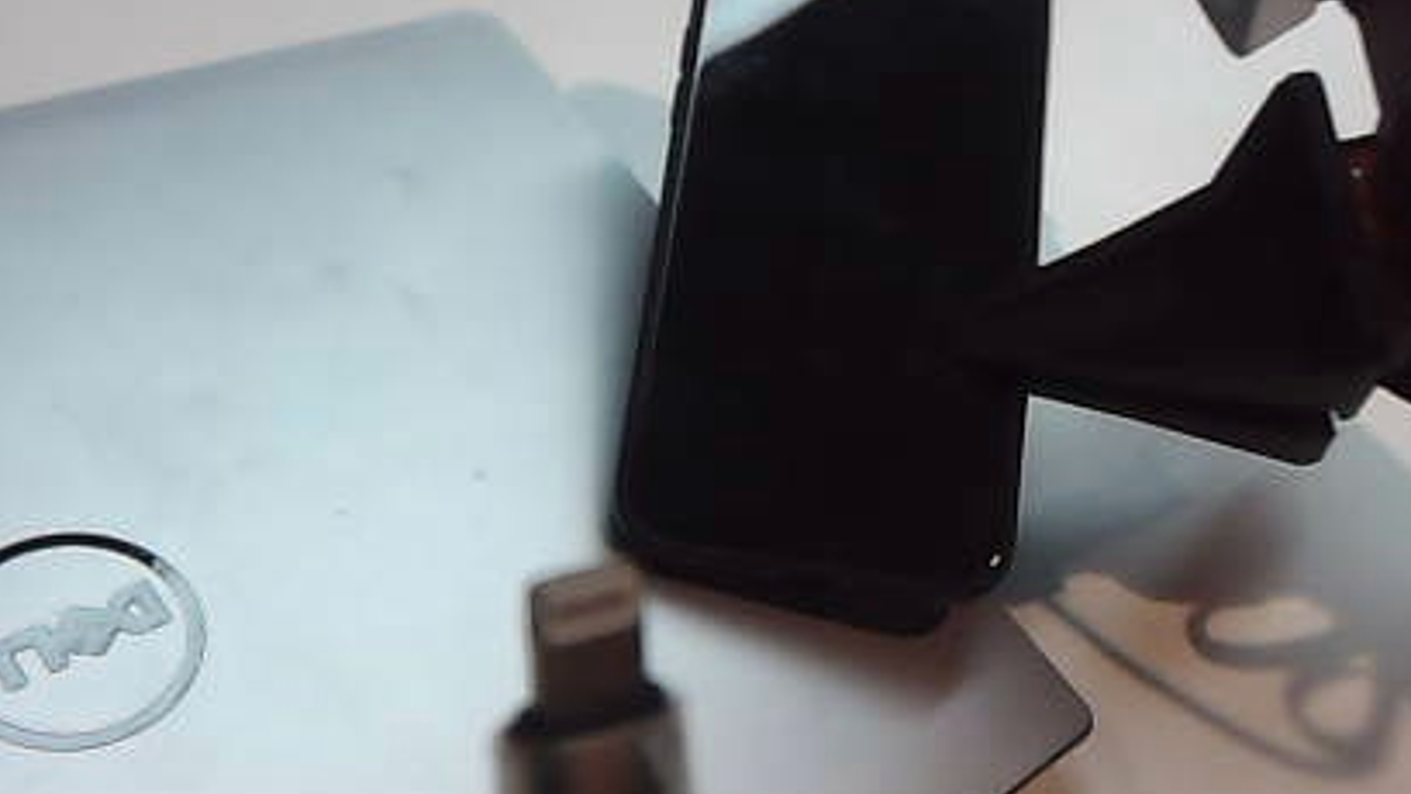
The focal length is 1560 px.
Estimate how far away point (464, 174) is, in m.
0.353
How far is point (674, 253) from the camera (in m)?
0.323
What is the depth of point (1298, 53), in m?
0.563
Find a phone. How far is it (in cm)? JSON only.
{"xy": [840, 250], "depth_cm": 33.0}
